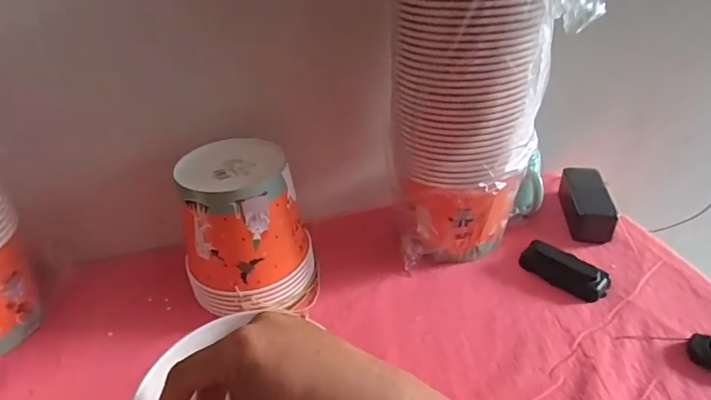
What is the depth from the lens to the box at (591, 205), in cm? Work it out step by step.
Opposite edges: (575, 167), (601, 244)
Real size across the line of sight ≈ 12.3 cm
Size in the image = √((601 − 575)² + (244 − 167)²) = 81 px
Focal length ≈ 460 px
Depth = focal length × real size ÷ size in the image = 460 × 12.3 ÷ 81 = 69.9 cm
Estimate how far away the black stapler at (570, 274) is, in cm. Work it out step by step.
Opposite edges: (522, 251), (606, 293)
Real size across the line of sight ≈ 12.2 cm
Size in the image = √((606 − 522)² + (293 − 251)²) = 94 px
Depth = focal length × real size ÷ size in the image = 460 × 12.2 ÷ 94 = 59.7 cm
